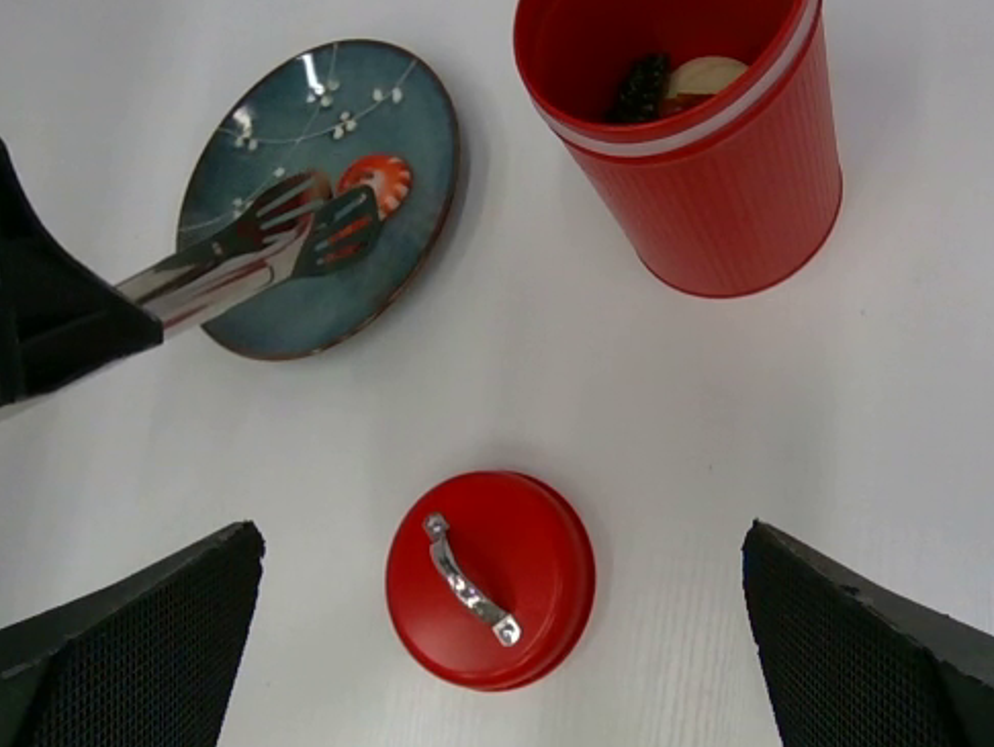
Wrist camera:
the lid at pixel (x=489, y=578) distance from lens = 38.6 centimetres
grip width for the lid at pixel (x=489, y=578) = 10.8 centimetres
